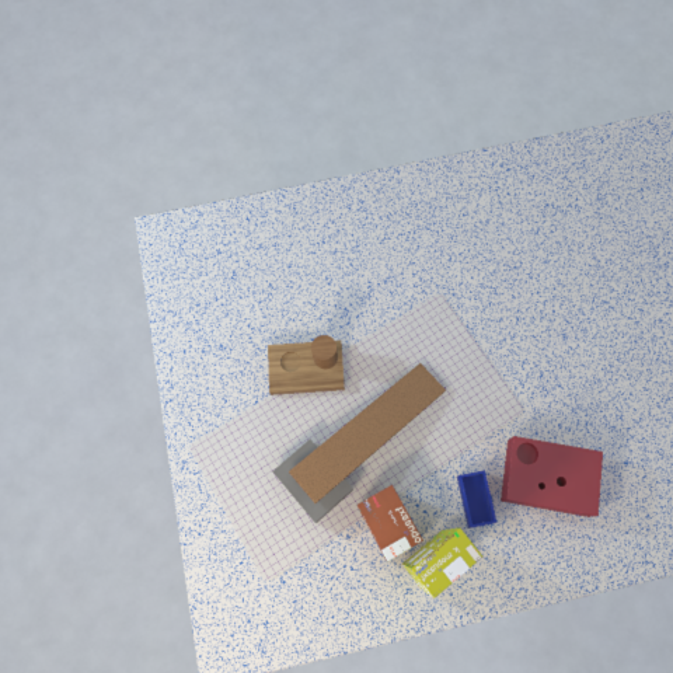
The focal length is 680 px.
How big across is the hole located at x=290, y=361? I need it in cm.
3
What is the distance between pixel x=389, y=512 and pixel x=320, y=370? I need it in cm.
22
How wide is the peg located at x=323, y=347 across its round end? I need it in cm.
3
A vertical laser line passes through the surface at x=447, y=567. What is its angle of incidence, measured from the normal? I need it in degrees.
0
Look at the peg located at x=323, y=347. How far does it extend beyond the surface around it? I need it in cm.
5
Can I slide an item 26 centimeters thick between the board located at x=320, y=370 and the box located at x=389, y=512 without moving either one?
No
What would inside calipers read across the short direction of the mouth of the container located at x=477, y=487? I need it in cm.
3
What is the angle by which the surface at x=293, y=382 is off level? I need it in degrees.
0
